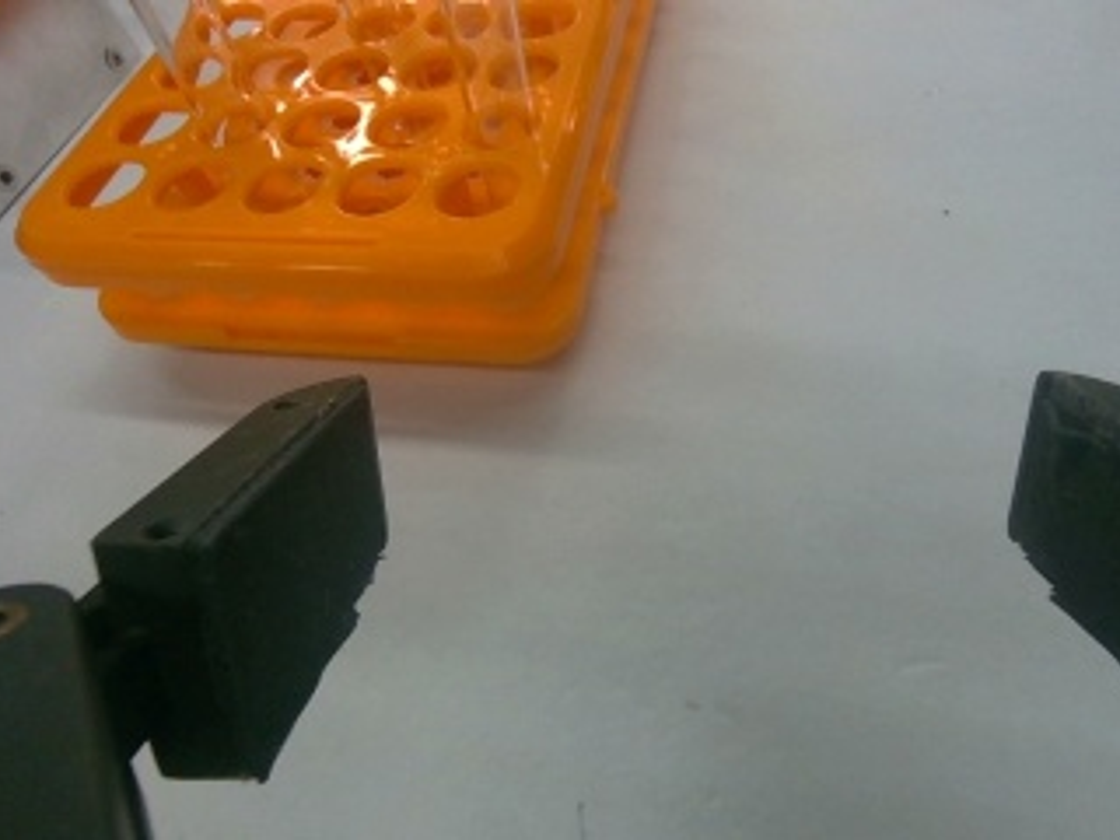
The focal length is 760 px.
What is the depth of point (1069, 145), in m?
0.228
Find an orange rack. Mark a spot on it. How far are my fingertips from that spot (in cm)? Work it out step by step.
Where the fingertips would meet: at (703, 464), depth ≈ 11.2 cm
Orange rack: at (348, 204), depth ≈ 16.5 cm
Ahead = object depth - fingertip depth = 16.5 - 11.2 = 5.3 cm
Right of the fingertips ≈ -7.3 cm
Down from the fingertips ≈ -5.3 cm
Total distance = √(ahead² + right² + down²) = √(5.3² + (-7.3)² + (-5.3)²) = 10.5 cm
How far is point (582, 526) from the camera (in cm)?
16.9
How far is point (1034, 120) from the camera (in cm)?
23.6
